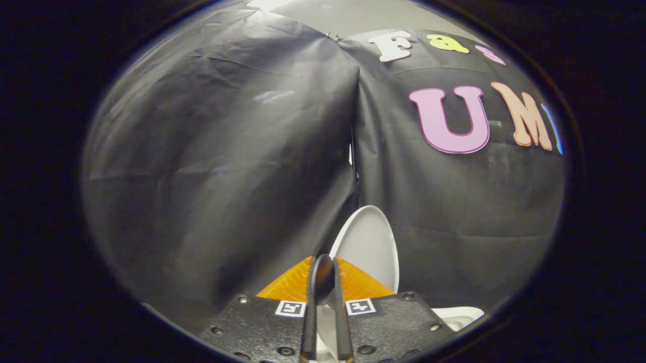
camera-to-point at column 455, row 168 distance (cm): 40.9
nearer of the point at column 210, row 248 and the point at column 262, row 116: point at column 210, row 248
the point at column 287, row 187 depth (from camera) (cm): 39.6
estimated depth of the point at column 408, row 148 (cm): 52.2
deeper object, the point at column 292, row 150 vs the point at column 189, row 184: point at column 292, row 150
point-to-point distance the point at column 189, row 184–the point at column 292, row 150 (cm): 27.8
